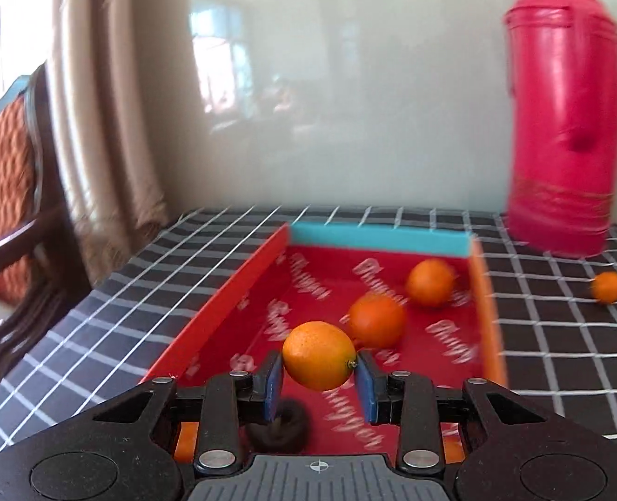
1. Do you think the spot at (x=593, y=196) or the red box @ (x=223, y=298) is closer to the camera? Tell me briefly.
The red box @ (x=223, y=298), I think.
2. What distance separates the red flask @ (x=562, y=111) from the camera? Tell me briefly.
Roughly 26.1 cm from the viewpoint.
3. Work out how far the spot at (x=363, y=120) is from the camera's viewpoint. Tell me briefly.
47.4 cm or so.
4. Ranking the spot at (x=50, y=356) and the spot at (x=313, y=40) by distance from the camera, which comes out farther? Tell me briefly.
the spot at (x=313, y=40)
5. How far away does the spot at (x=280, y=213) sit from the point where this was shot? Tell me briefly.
The spot at (x=280, y=213) sits about 51.0 cm away.
